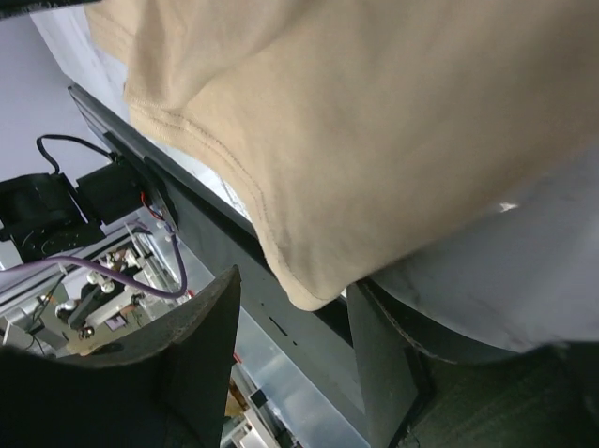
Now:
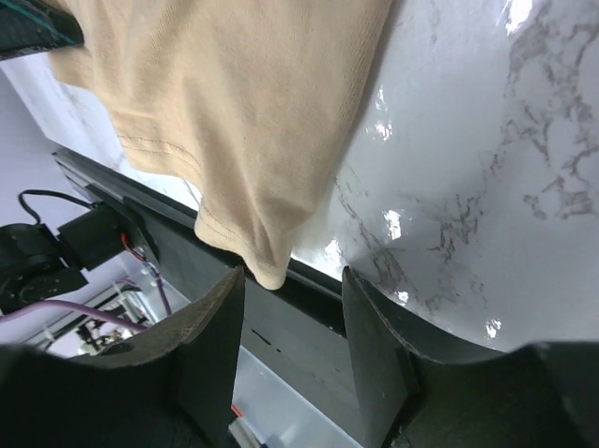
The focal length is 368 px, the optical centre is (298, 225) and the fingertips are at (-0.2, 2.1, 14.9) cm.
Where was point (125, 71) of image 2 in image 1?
[170, 79]
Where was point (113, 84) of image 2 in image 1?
[154, 92]
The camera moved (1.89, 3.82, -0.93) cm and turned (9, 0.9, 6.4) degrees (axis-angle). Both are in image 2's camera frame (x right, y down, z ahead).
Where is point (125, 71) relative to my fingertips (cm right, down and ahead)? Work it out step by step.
In image 1: (170, 79)
Lens distortion: small
Corrected for the turn = (170, 79) rotated by (-9, -0.9, -6.4) degrees = (158, 156)
Shift in y = 156 - 71 = 85 px
Pixels from centre = 156 - 225 = -69 px
Depth = (focal length * move down - pixels from centre * move ahead) / shift = (368 * 3.82 - (-69) * (-0.93)) / 85 = (1405.76 - 64.17) / 85 = 1341.59 / 85 = 15.8 cm
Right of the camera = (x - centre x) * depth / focal length = (125 - 298) * 15.8 / 368 = -7.4 cm
Down from the camera = (y - centre y) * depth / focal length = (71 - 225) * 15.8 / 368 = -6.6 cm
Offset = (right, down, depth) - fingertips = (-7.4, -6.6, 15.8) - (-0.2, 2.1, 14.9) = (-7.2, -8.7, 0.9) cm
Is that point where the fingertips would close? no
